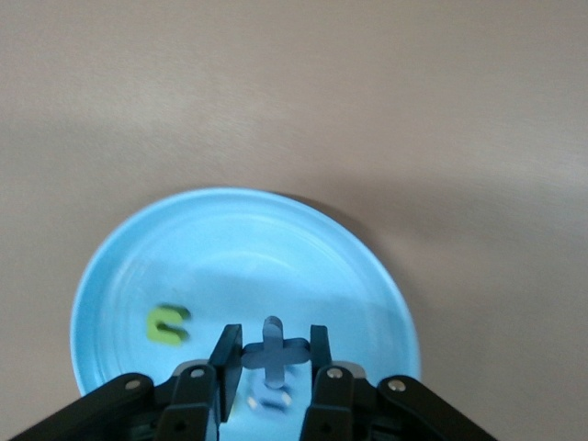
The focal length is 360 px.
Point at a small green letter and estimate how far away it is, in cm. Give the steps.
Pixel: (168, 322)
Edges: (166, 344), (168, 305)
Size in the image = √((168 - 166)² + (344 - 305)²) = 39 px
True size ≈ 2.4 cm
Distance = focal length × true size / size in the image = 360 × 2.4 / 39 = 22.2 cm
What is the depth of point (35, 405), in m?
0.250
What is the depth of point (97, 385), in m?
0.217
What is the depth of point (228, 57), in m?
0.198
